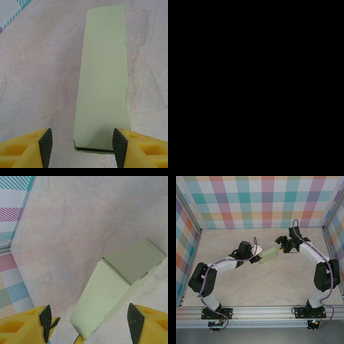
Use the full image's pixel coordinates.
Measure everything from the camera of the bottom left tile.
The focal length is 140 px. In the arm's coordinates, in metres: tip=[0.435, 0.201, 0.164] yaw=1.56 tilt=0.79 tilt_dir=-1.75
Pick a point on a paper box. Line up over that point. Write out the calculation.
Paper box: at (106, 295)
Where the gripper would land: (130, 283)
Gap right in the image ≈ -0.024 m
Gap up in the image ≈ -0.021 m
Image right, in the arm's axes = (cos(yaw), sin(yaw)) = (cos(1.56), sin(1.56)) = (0.011, 1.000)
Image up, in the arm's axes = (-sin(yaw), cos(yaw)) = (-1.000, 0.011)
Move = gap right · image right + gap up · image up = -0.024 · (0.011, 1.000) + (-0.021) · (-1.000, 0.011) = (0.021, -0.024) m
Target = tip + move = (0.435, 0.201) + (0.021, -0.024) = (0.456, 0.177) m
Length of the move = √(0.021² + (-0.024)²) = 0.032 m
Lined up before moving (within 0.02 m)? 0.032 ≥ 0.02, so no
